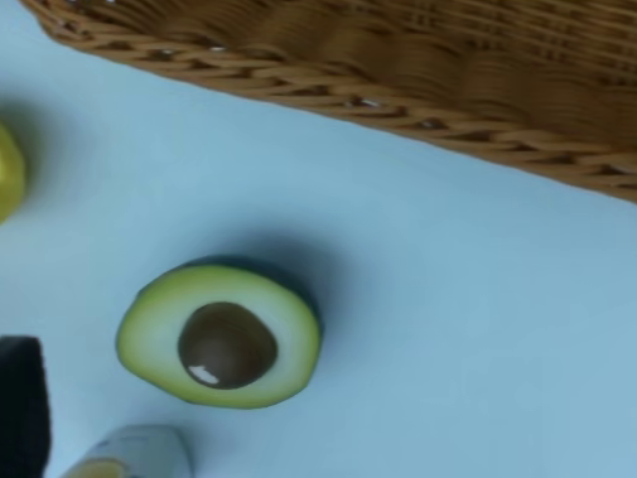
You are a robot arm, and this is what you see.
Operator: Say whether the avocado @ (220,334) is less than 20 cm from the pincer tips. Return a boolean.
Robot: true
